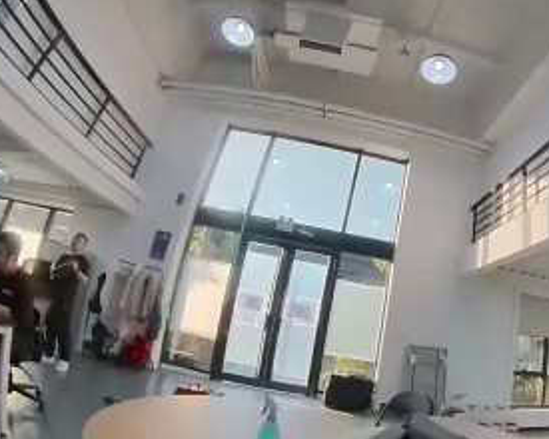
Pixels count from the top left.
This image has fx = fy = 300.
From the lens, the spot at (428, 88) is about 4.798 meters away.
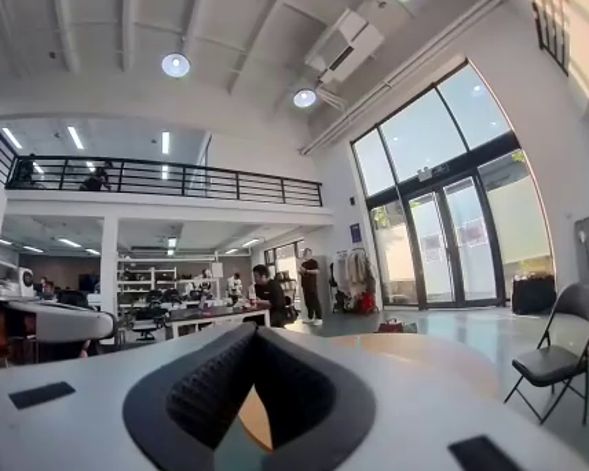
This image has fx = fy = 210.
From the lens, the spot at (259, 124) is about 4.893 meters away.
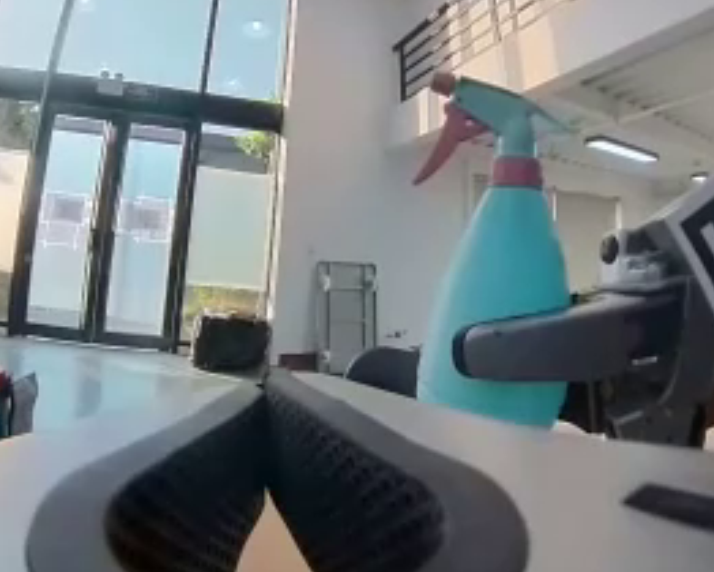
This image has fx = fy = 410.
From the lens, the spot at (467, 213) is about 4.643 meters away.
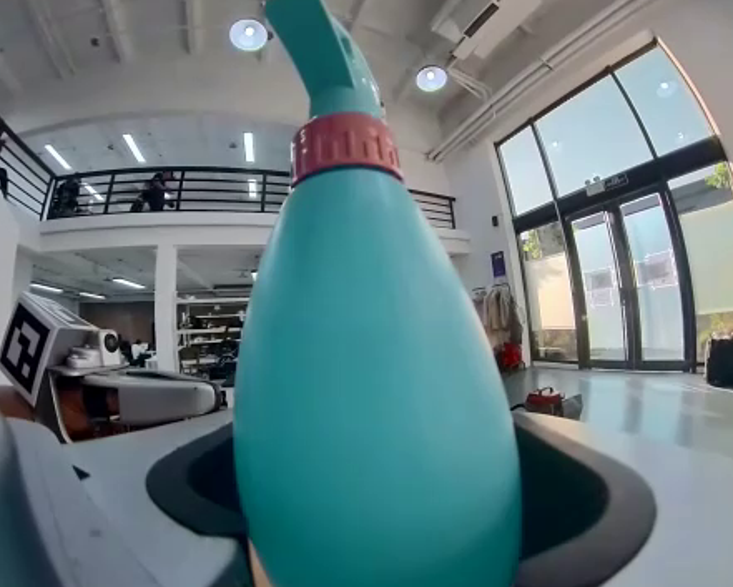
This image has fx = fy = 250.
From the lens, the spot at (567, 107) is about 2.556 meters away.
